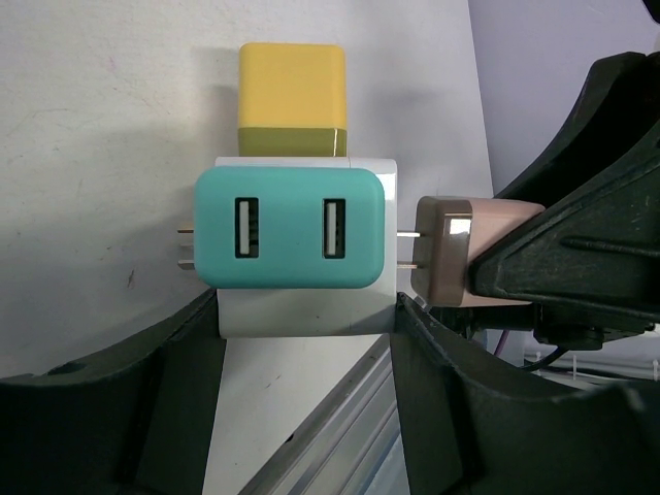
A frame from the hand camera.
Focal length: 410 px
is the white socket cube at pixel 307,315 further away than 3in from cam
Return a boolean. True
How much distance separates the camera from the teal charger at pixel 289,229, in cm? The teal charger at pixel 289,229 sits about 10.3cm away.
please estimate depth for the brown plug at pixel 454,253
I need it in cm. About 14.7cm from the camera.
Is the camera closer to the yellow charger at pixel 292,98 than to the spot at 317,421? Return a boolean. True
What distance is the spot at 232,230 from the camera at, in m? Roughly 0.102m.
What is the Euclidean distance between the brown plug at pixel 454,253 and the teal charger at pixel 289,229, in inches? About 2.8in apart.
